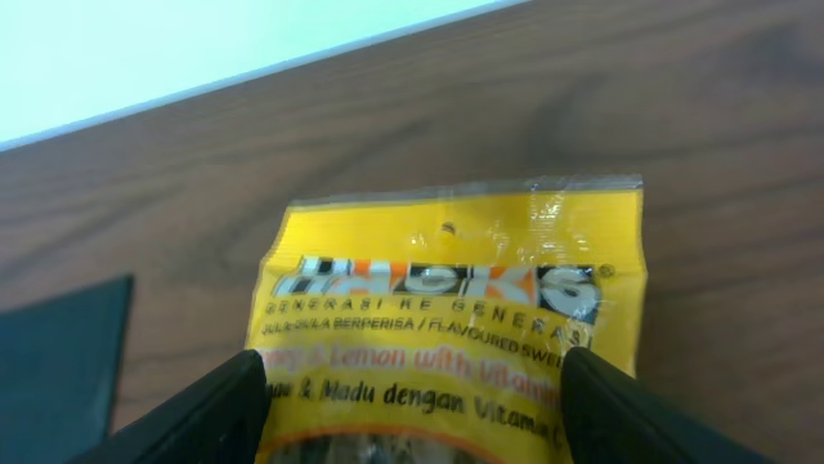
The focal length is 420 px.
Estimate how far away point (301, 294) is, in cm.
11.6
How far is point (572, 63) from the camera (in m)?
0.178
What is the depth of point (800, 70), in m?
0.155
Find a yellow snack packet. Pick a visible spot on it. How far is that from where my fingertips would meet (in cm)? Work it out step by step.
Where the fingertips would meet: pixel (407, 383), depth ≈ 9.5 cm
Yellow snack packet: pixel (433, 290), depth ≈ 10.7 cm
Forward = object depth − fingertip depth = 10.7 − 9.5 = 1.2 cm
Right of the fingertips ≈ 0.7 cm
Down from the fingertips ≈ -1.9 cm
Distance = √(forward² + right² + down²) = √(1.2² + 0.7² + (-1.9)²) = 2.4 cm
